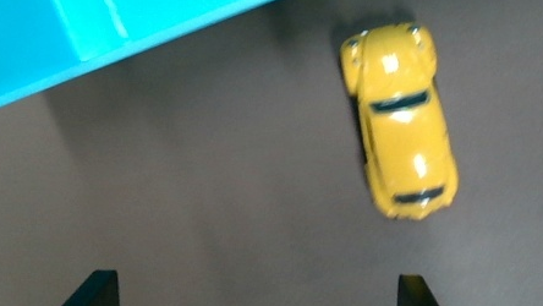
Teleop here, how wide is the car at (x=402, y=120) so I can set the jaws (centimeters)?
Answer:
Roughly 4.3 cm.
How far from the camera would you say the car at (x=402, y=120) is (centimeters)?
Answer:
Roughly 23.7 cm.
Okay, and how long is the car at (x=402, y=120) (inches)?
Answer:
Roughly 4.2 in.
